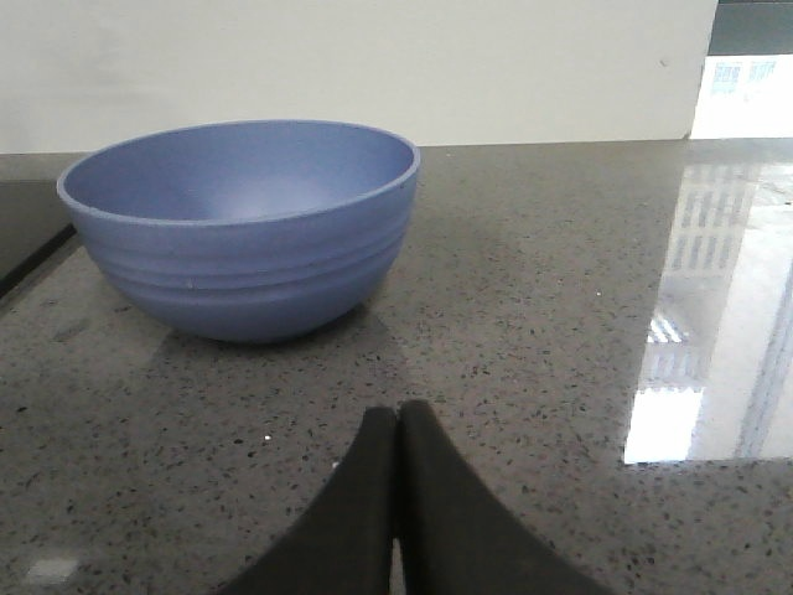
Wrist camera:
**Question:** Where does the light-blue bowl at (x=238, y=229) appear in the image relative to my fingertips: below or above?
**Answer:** above

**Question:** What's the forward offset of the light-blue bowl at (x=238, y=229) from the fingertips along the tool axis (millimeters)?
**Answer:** 95

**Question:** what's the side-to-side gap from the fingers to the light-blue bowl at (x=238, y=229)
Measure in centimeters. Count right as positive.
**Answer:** -5.3

